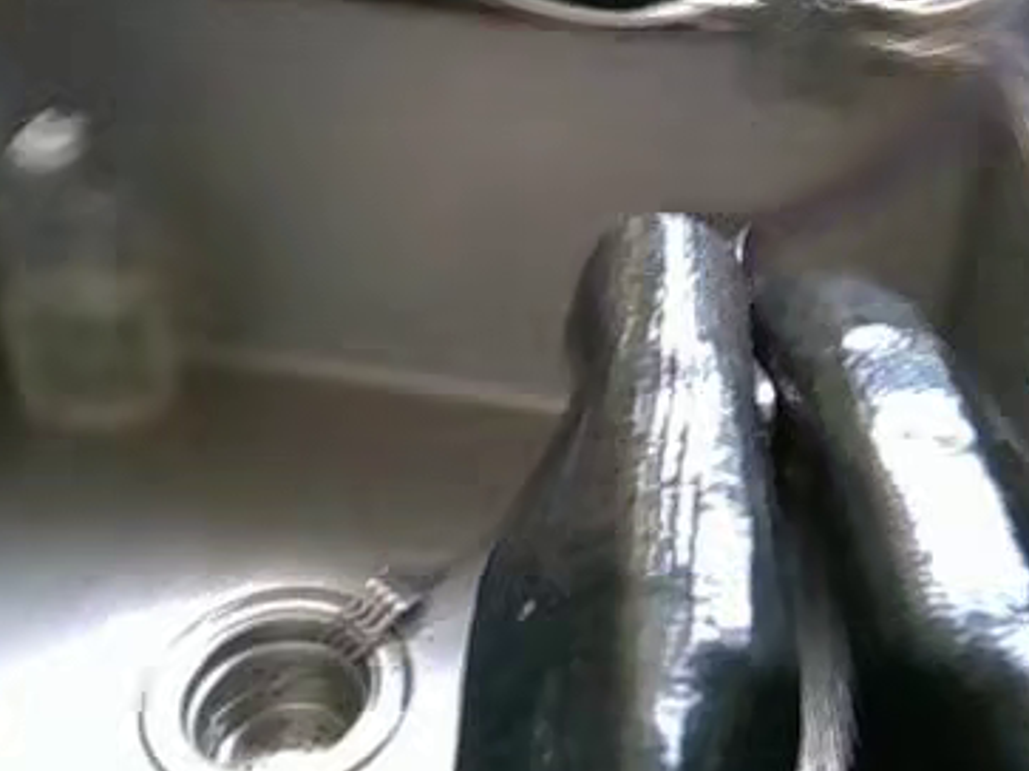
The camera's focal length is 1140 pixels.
Which is horizontally closer to the image's right edge, the bottle at (x=80, y=293) or the drain?
(A) the drain (B) the bottle
A
Approaching the drain to sweep it over to the bottle at (x=80, y=293): come at it from the left or right, in camera terms?
(A) left (B) right
B
Viewing this photo on a small screen that starts at the top and scrolls down, which of the bottle at (x=80, y=293) or the drain comes into view last?
(A) the drain (B) the bottle
A
